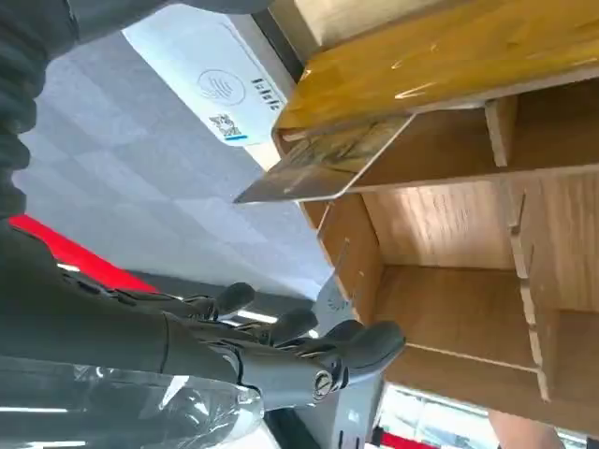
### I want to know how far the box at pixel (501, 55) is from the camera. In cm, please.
13.8 centimetres

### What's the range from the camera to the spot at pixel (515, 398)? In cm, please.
20.9 centimetres

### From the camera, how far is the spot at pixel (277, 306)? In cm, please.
354.8 centimetres

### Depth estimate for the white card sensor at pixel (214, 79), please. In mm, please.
243 millimetres

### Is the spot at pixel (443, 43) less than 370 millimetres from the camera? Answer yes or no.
yes

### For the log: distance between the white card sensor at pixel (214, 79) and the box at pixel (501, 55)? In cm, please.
16.1 centimetres

